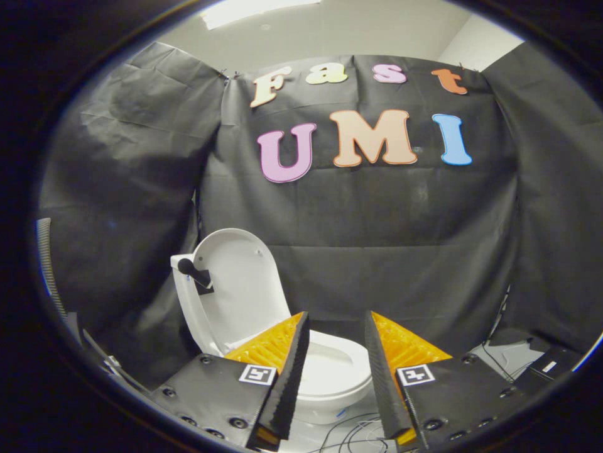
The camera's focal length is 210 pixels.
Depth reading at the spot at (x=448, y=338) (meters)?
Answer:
0.632 meters
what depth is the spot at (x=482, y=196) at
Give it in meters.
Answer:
0.622 meters
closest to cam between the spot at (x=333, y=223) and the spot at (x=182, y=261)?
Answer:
the spot at (x=182, y=261)
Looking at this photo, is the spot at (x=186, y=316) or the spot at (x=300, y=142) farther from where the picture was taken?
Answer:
the spot at (x=300, y=142)
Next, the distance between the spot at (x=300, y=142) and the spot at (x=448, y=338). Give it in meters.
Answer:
1.255 meters
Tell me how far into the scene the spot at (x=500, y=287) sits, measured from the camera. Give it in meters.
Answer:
0.571 meters
